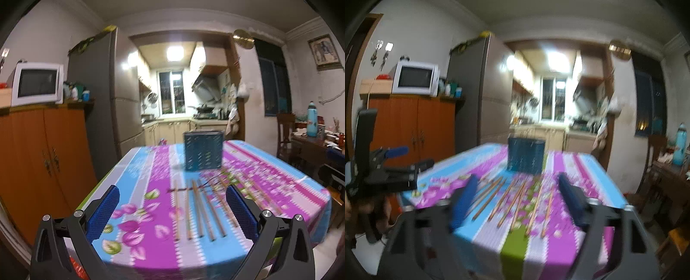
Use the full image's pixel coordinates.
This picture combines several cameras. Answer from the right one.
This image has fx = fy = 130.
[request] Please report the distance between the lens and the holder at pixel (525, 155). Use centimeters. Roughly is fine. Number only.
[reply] 49
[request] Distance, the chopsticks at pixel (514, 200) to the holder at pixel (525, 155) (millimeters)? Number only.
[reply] 192
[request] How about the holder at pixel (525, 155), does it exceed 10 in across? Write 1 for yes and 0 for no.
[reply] 0
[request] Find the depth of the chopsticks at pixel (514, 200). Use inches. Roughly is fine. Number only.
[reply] 13
